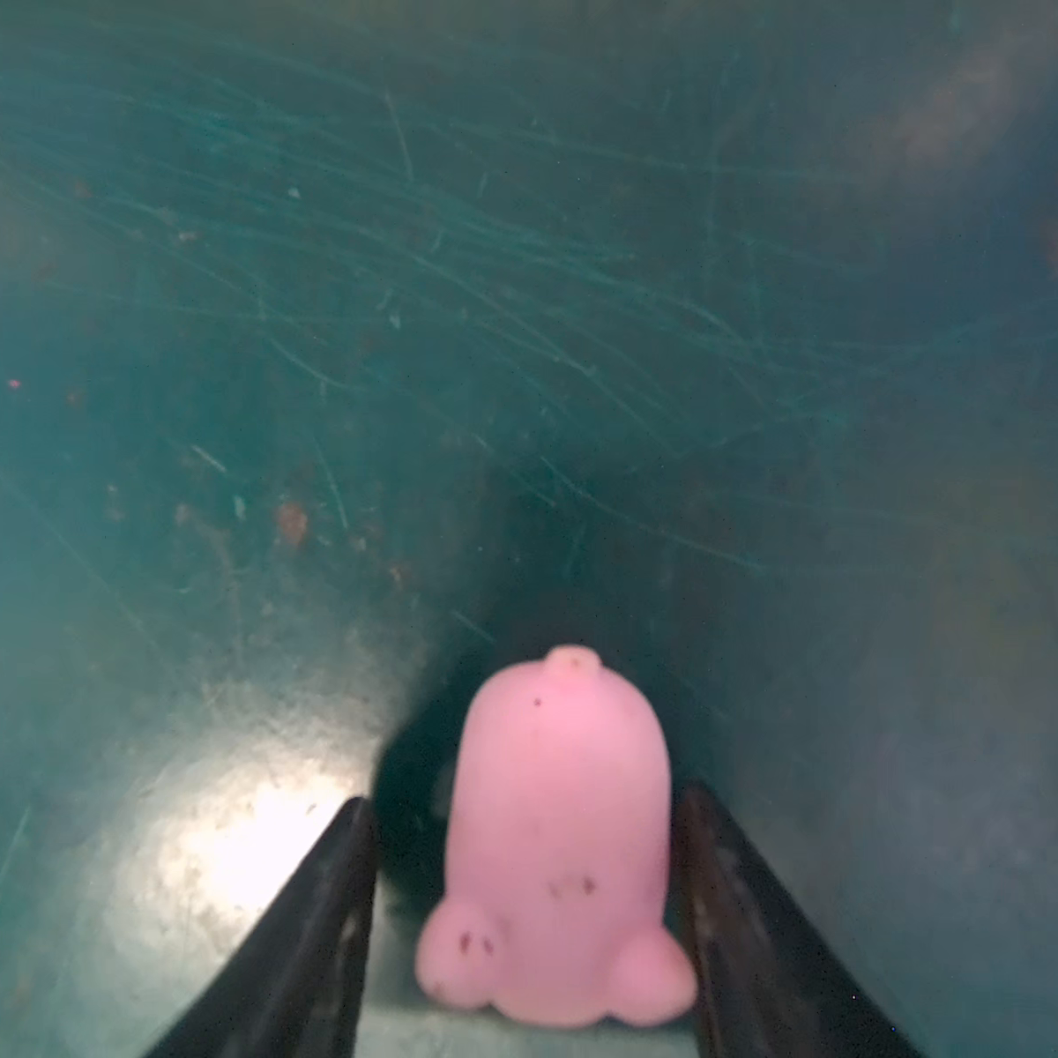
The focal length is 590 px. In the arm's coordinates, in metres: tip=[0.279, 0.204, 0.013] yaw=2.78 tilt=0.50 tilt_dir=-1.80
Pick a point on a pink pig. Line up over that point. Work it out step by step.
Pink pig: at (548, 942)
Where the gripper would land: (506, 834)
Error right in the picture ≈ 0.007 m
Error up in the picture ≈ -0.005 m
Picture right, in the arm's axes = (cos(yaw), sin(yaw)) = (cos(2.78), sin(2.78)) = (-0.935, 0.354)
Picture up, in the arm's axes = (-sin(yaw), cos(yaw)) = (-0.354, -0.935)
Move = error right × picture right + error up × picture up = 0.007 × (-0.935, 0.354) + (-0.005) × (-0.354, -0.935) = (-0.005, 0.007) m
Target = tip + move = (0.279, 0.204) + (-0.005, 0.007) = (0.274, 0.211) m
Length of the move = √((-0.005)² + 0.007²) = 0.009 m
Already lined up (within 0.02 m)? 0.009 < 0.02, so yes
